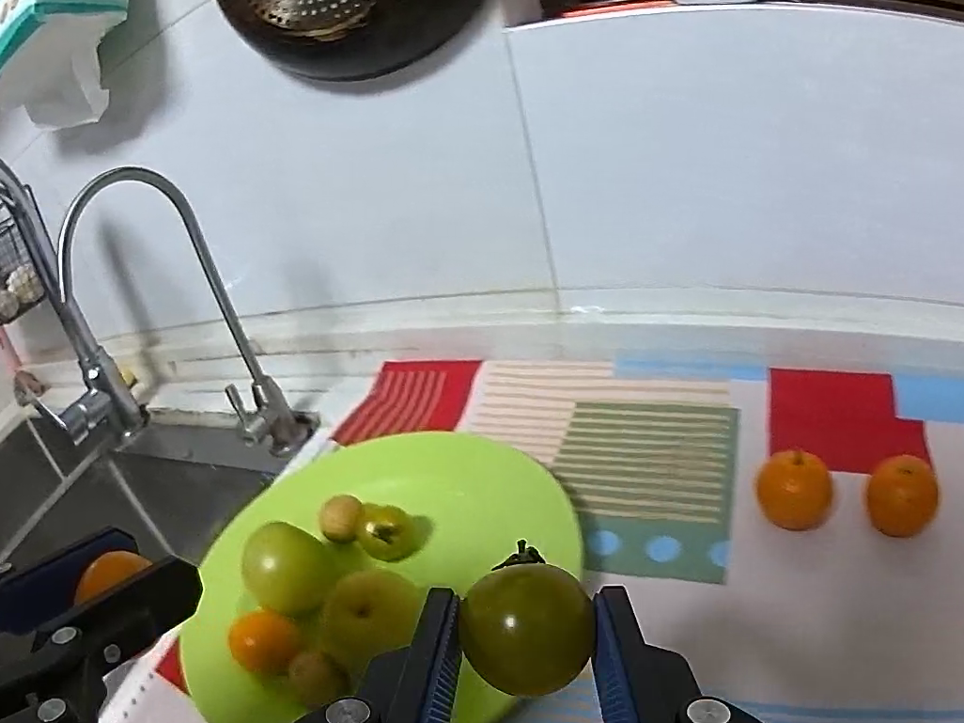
Width-wise, the green tomato near (529, 629) comes in at 2.7 cm.
The depth at the green tomato near (529, 629) is 10.5 cm.
